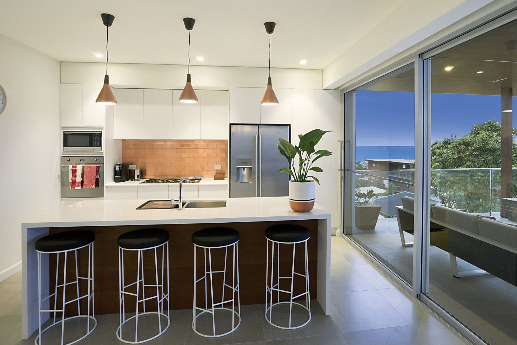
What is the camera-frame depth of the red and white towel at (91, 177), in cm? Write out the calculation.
Opposite edges: (91, 164), (91, 188)
True span across the line of sight ≈ 33.4 cm
Span in pixels = 188 − 164 = 24 px
Focal length ≈ 320 px
Depth = focal length × true span ÷ span in pixels = 320 × 33.4 ÷ 24 = 445.3 cm
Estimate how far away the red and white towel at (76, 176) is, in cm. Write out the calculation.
Opposite edges: (75, 164), (75, 189)
True span across the line of sight ≈ 34.8 cm
Span in pixels = 189 − 164 = 25 px
Depth = focal length × true span ÷ span in pixels = 320 × 34.8 ÷ 25 = 445.4 cm
